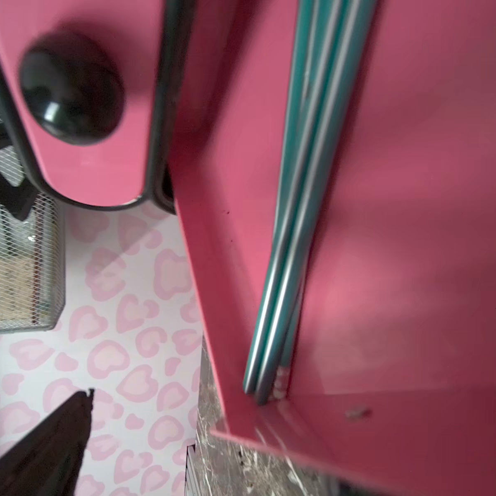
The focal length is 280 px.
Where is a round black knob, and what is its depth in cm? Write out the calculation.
Pixel: (70, 83)
Edge pixels: (33, 115), (110, 61)
Size in the image = √((110 − 33)² + (115 − 61)²) = 94 px
True size ≈ 2.9 cm
Distance from the camera = focal length × true size / size in the image = 280 × 2.9 / 94 = 8.6 cm
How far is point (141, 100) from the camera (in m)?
0.109
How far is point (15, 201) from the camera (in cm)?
20.2
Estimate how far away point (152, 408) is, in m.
0.557
